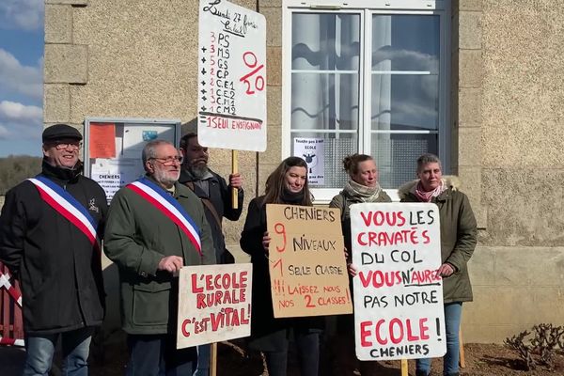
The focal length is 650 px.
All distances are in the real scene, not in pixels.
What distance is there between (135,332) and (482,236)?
3879 mm

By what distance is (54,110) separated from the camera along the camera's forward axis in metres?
6.24

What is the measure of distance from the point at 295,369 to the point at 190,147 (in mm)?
2281

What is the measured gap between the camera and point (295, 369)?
5.94 meters

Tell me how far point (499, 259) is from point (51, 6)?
4958 mm

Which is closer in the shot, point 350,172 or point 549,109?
point 350,172

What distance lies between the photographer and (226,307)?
4.20m

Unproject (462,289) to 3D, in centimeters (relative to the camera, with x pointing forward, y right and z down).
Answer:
(494, 137, 76)

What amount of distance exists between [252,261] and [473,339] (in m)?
2.87

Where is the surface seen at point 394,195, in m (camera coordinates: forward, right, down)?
(6.60, 1.13, 0.07)

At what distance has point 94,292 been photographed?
13.3 ft

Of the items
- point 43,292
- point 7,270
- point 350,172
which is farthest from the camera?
point 7,270

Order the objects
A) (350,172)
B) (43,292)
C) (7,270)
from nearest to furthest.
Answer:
(43,292) → (350,172) → (7,270)

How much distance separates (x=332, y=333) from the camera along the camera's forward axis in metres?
5.71

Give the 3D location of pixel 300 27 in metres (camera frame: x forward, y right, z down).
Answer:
(6.72, 0.19, -1.64)

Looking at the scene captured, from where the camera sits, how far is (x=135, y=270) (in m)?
3.73

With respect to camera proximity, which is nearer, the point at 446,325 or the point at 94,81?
the point at 446,325

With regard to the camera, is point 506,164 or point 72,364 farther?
point 506,164

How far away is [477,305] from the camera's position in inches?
251

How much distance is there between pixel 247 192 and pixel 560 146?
3.13 meters

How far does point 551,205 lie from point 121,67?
4424mm

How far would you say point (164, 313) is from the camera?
388 cm

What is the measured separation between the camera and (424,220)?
462 cm
